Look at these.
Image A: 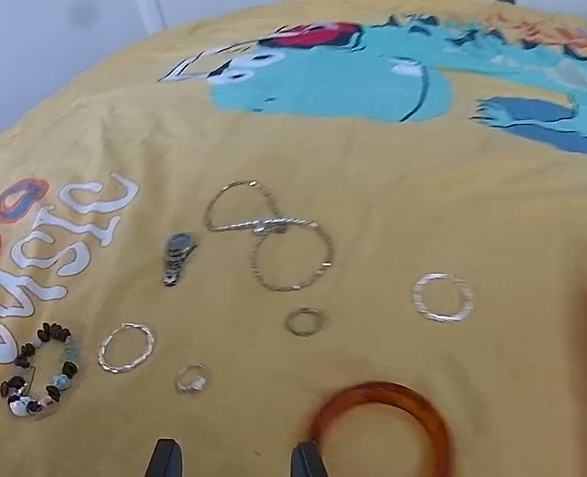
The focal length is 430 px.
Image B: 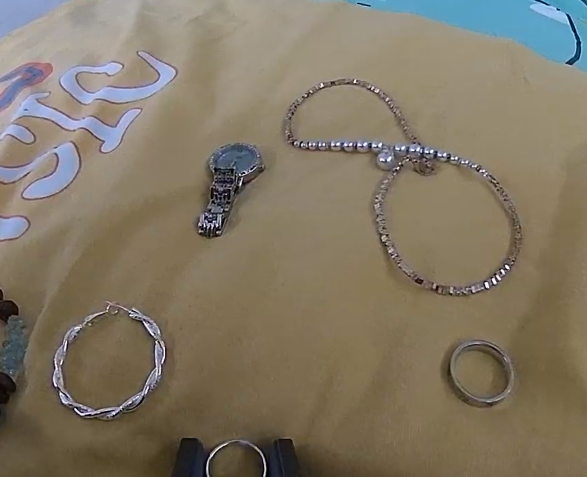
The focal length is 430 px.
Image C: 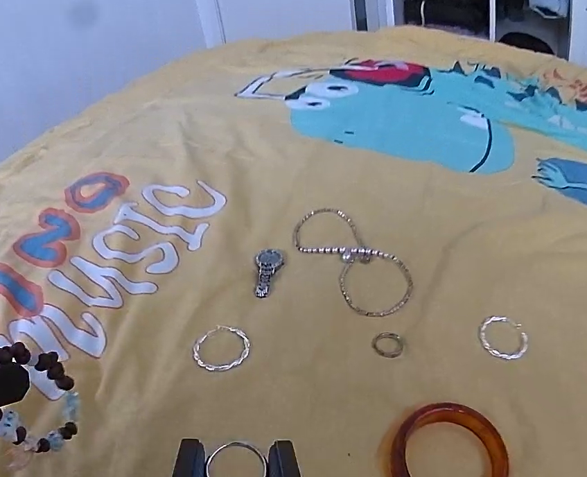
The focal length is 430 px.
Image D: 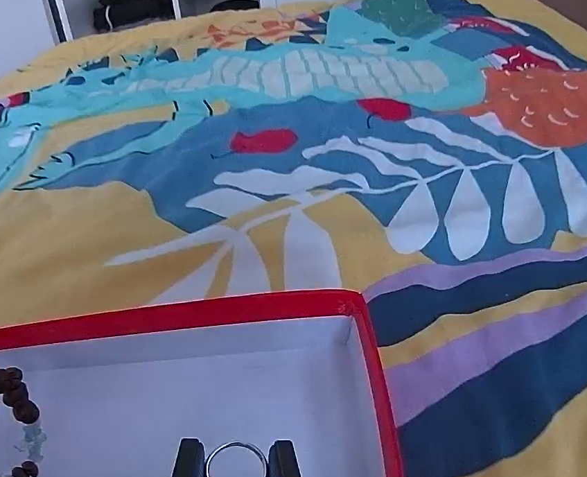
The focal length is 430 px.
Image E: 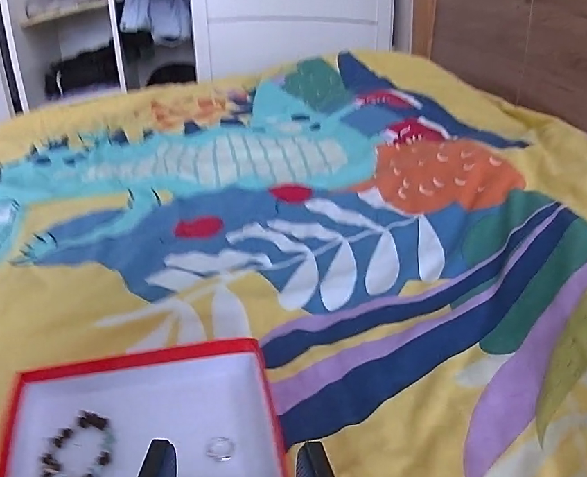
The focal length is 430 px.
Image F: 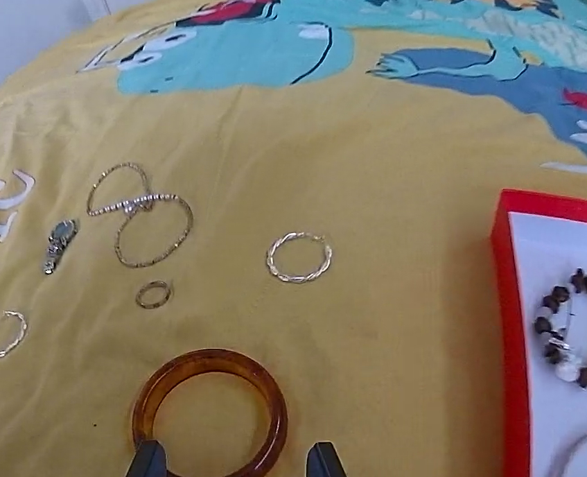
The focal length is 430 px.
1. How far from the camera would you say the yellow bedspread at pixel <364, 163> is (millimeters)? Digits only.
312
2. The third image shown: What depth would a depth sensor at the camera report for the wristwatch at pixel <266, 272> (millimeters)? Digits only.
354
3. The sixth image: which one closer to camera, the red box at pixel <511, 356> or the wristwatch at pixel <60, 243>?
red box
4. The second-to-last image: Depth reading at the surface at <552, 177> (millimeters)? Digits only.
458
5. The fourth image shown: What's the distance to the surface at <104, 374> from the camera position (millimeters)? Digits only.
196
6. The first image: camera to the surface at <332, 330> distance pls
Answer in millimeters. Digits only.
251
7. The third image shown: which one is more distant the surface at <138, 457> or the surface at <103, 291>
surface at <103, 291>
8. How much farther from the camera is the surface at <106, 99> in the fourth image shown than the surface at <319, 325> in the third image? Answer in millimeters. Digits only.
244
